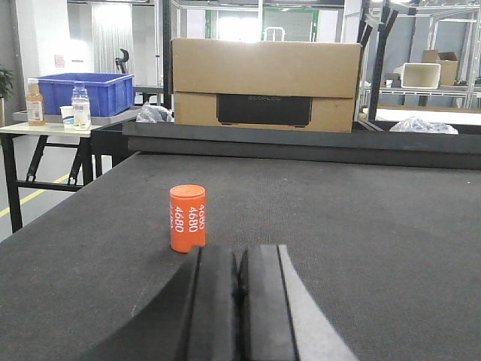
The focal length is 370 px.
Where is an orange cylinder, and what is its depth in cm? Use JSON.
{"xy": [188, 198], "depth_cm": 46.6}
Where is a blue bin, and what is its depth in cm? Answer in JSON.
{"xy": [110, 90], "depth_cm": 173.1}
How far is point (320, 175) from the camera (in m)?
0.81
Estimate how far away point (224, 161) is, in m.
0.92
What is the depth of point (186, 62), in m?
0.94
